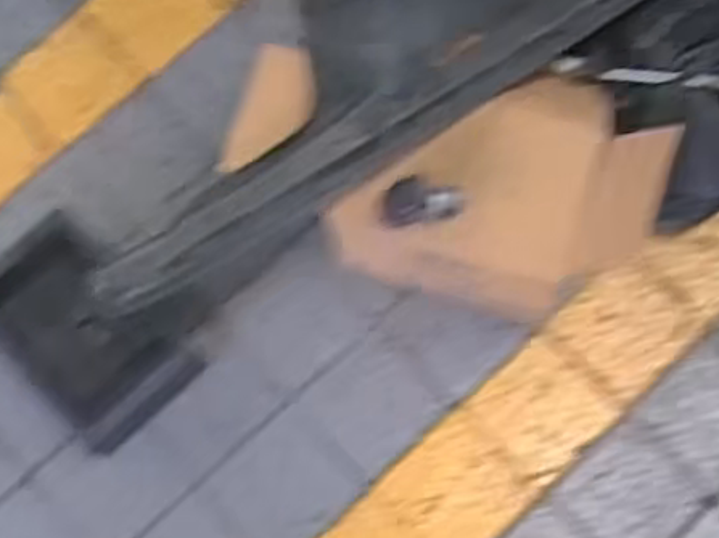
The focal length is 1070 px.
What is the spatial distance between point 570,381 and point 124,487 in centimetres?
58.4

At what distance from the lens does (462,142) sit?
1274 mm

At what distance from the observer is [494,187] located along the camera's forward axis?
4.206 feet

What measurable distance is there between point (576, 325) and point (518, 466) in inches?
7.92

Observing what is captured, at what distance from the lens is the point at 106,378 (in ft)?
4.402

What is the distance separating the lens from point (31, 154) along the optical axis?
150.1 cm

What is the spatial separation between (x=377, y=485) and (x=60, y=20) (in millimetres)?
792

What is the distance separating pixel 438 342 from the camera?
1366 millimetres

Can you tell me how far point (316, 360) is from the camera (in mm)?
1381

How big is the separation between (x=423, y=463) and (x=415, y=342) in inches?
6.10

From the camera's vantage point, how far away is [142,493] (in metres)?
1.347

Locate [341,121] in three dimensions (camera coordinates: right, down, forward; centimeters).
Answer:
(-2.0, -16.5, 120.3)

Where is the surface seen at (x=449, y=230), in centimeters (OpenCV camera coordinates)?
(11.2, -4.7, 132.2)

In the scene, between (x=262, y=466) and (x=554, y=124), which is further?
(x=262, y=466)

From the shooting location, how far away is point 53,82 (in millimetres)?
1518

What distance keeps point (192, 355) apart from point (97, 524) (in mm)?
240

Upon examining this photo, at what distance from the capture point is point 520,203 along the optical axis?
127.4 centimetres

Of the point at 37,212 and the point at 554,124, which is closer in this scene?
the point at 554,124

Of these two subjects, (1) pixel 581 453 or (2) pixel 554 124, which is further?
(1) pixel 581 453

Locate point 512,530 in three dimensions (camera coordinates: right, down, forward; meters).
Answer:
(0.192, 0.330, 1.333)

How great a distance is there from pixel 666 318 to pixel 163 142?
0.711 meters
